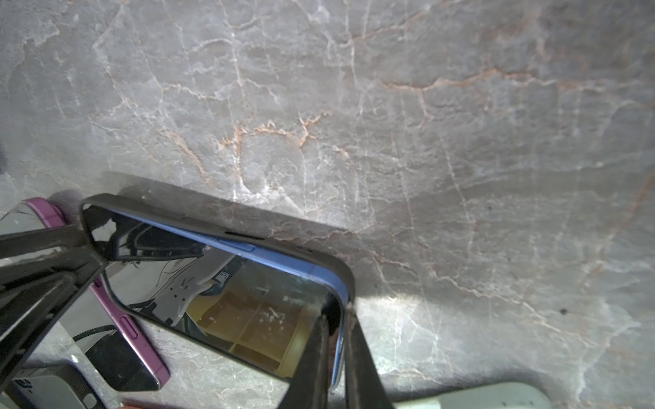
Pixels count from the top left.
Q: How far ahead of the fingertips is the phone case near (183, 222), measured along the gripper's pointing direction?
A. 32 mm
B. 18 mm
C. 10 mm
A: A
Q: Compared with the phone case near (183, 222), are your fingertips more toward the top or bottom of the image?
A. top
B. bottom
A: B
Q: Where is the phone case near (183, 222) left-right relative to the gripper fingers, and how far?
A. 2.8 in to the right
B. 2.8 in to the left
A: B
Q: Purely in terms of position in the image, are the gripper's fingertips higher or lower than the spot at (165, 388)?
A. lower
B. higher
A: B
